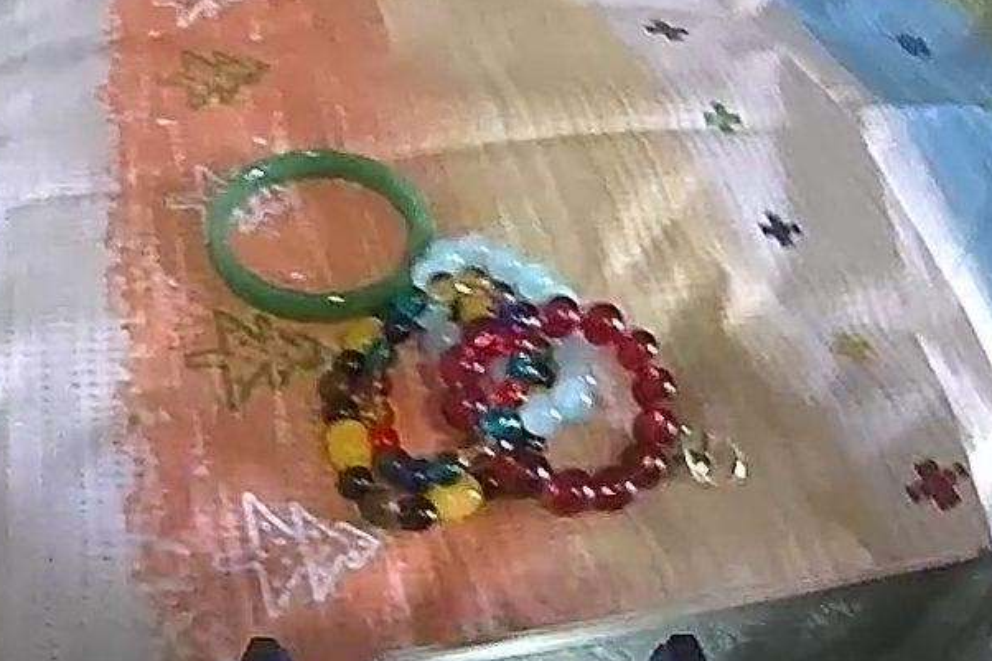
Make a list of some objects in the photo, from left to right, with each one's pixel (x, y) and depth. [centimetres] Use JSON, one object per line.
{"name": "red bead bracelet", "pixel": [491, 365], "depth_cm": 28.9}
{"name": "light blue bracelet", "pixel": [574, 393], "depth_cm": 29.0}

